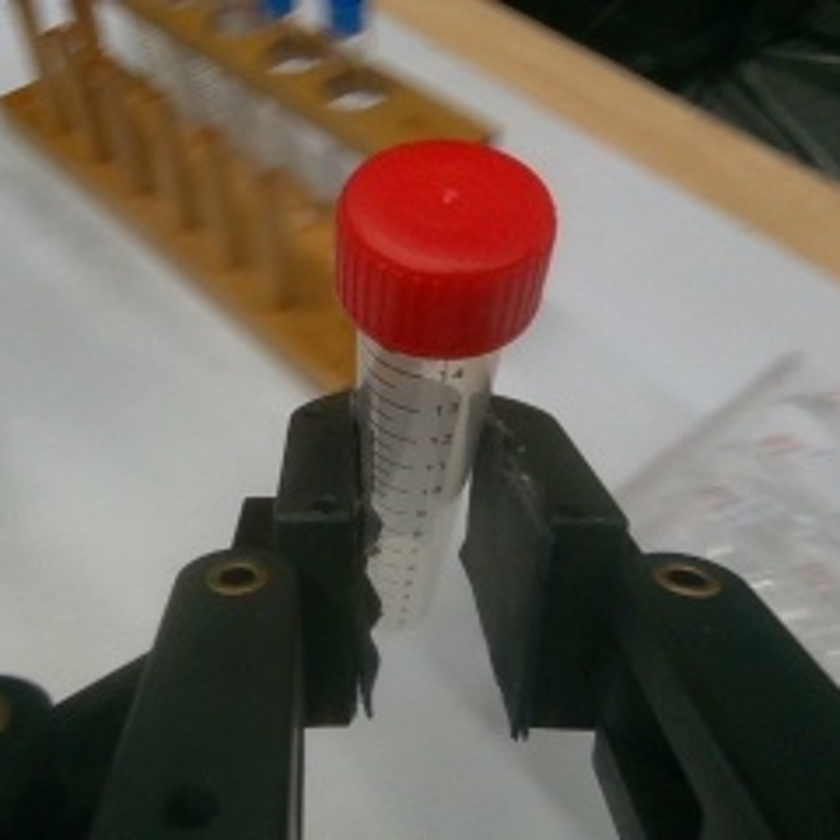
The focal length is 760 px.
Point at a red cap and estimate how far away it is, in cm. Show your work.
Location: (442, 201)
Endpoints: (337, 248), (551, 248)
Span in the image = 551 - 337 = 214 px
True span: about 1.6 cm
Distance = focal length * true span / span in the image = 760 * 1.6 / 214 = 5.7 cm
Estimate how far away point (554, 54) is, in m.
0.464
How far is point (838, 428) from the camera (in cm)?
18.7
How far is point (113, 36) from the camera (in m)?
0.421
